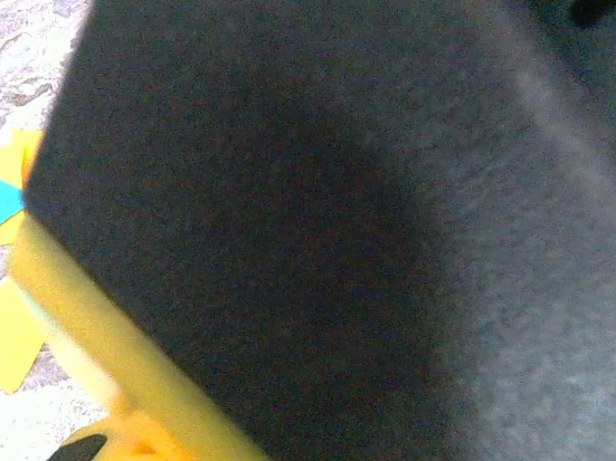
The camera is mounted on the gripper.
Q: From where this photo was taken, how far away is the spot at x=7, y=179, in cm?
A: That's 25.1cm.
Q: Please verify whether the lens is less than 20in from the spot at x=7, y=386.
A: yep
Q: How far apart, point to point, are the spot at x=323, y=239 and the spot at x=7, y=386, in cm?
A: About 24.9cm apart.
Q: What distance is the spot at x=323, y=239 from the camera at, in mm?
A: It's roughly 29mm from the lens.
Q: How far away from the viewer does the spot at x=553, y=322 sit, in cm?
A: It's roughly 3.0cm from the lens.
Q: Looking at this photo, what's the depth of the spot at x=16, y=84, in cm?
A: I'd say 27.8cm.
